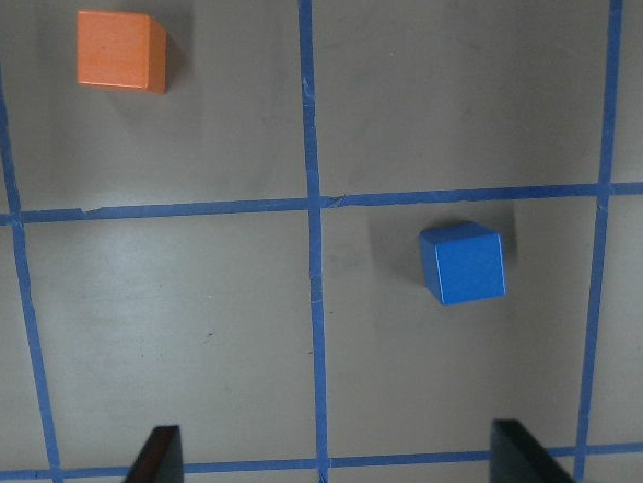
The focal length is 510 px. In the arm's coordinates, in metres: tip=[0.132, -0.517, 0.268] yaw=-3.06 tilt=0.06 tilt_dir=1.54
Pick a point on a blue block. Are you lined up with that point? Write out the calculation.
Blue block: at (462, 255)
Going straight down, the gripper lands at: (312, 272)
Error right in the image ≈ 0.110 m
Error up in the image ≈ 0.020 m
Image right, in the arm's axes = (cos(yaw), sin(yaw)) = (cos(-3.06), sin(-3.06)) = (-0.997, -0.082)
Image up, in the arm's axes = (-sin(yaw), cos(yaw)) = (0.082, -0.997)
Move = error right × image right + error up × image up = 0.110 × (-0.997, -0.082) + 0.020 × (0.082, -0.997) = (-0.108, -0.029) m
Target = tip + move = (0.132, -0.517) + (-0.108, -0.029) = (0.024, -0.546) m
Distance to move = √((-0.108)² + (-0.029)²) = 0.112 m
Lined up (within 0.02 m)? 0.112 ≥ 0.02, so no
